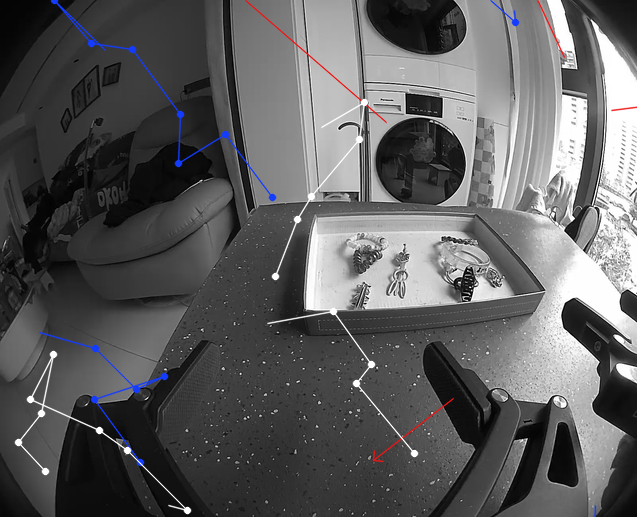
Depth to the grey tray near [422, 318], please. 22.3 cm.
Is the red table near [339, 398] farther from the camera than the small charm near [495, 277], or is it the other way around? The small charm.
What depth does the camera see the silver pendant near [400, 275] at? 29.7 cm.
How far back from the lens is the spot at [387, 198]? 126.7 cm.
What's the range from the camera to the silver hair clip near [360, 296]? 26.9 cm.
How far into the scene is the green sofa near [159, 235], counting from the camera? 78.7 cm.
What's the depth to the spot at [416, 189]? 120.9 cm.
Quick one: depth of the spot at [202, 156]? 110.2 cm.
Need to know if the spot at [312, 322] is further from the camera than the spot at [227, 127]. Nope.
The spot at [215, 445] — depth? 15.3 cm.
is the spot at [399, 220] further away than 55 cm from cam Nope.
